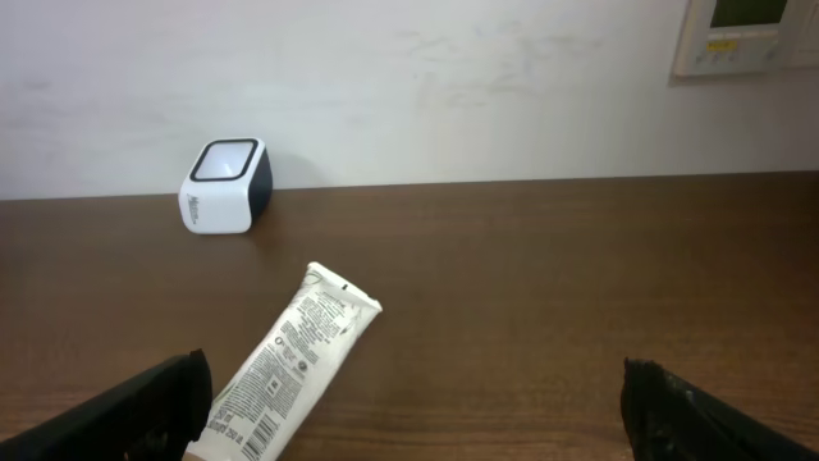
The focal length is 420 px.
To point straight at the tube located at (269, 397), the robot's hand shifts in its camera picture down.
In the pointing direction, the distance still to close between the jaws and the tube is 11.6 centimetres.
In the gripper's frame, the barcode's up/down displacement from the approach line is 13.8 centimetres down.
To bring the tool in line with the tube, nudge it left.
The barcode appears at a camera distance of 24.1 centimetres.
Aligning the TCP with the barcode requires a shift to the left.
